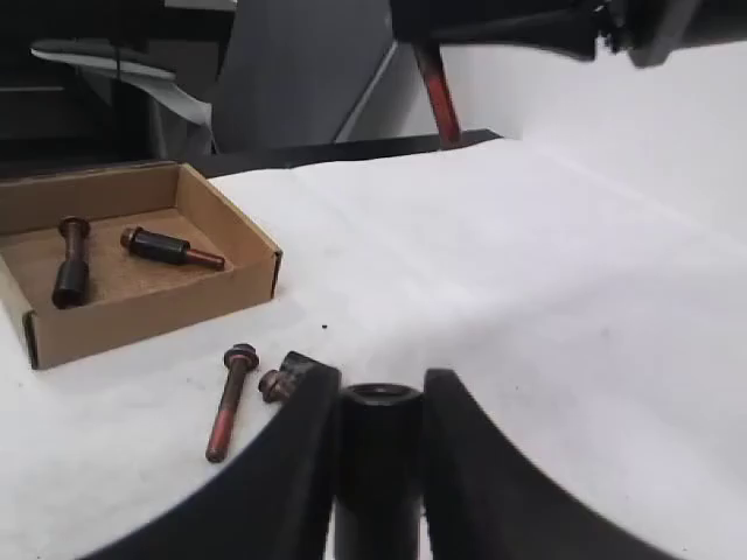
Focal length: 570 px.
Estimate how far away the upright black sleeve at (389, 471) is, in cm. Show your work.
Actual size ≈ 1.5 cm
Endpoints: (337, 470), (419, 473)
Size in pixels = sqrt((419 - 337)^2 + (473 - 470)^2) = 82 px
Depth = focal length * actual size / size in pixels = 570 * 1.5 / 82 = 10.4 cm
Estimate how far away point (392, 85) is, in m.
1.006
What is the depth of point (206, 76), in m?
1.361
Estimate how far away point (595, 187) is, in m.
0.714
